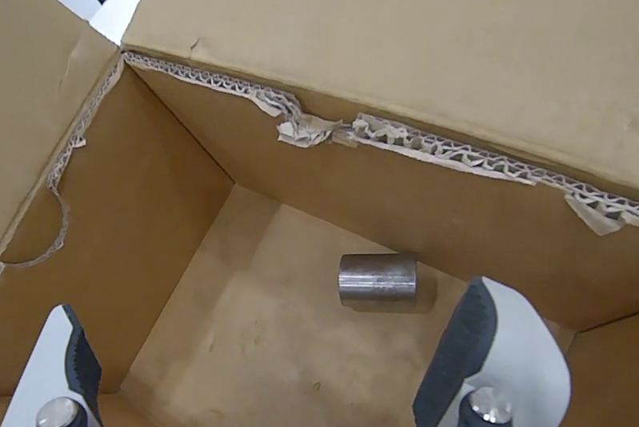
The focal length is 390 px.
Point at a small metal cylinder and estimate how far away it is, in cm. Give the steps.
Location: (380, 279)
Opposite edges: (338, 281), (418, 281)
Size in pixels = 418 - 338 = 80 px
True size ~ 5.2 cm
Distance from the camera = focal length * true size / size in pixels = 390 * 5.2 / 80 = 25.4 cm
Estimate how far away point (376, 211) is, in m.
0.242
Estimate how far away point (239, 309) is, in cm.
32.6
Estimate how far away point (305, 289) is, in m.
0.310
